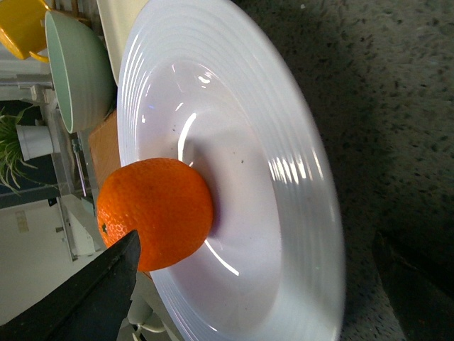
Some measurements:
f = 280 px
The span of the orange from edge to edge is 68 mm.
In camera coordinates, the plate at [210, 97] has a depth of 157 mm.
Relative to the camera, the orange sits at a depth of 156 mm.
